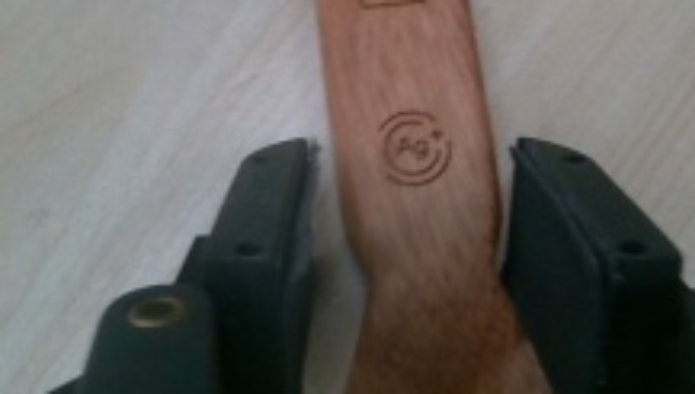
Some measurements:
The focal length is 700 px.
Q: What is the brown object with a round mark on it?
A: It looks like a wooden utensil or handle, though its ends are out of view.
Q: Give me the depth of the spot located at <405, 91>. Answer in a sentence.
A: The depth is 110 millimetres.
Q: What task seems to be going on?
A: Gripping or releasing a wooden item
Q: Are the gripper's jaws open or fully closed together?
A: Open, with a gap between them
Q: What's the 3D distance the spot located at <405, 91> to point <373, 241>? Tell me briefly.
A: Roughly 24 millimetres.
